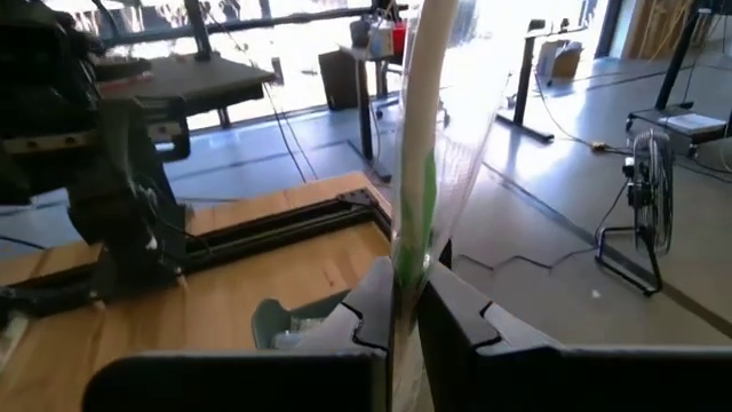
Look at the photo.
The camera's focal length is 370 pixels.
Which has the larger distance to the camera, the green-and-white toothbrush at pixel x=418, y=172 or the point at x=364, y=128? That's the point at x=364, y=128.
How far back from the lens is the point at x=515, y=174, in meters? Somewhere near 2.489m.
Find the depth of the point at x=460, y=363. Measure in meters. Looks like 0.064m.
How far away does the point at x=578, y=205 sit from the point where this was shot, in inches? The depth is 84.2in.
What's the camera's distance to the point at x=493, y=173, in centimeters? Somewhere near 252.8cm.
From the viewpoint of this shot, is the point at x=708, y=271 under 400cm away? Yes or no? yes
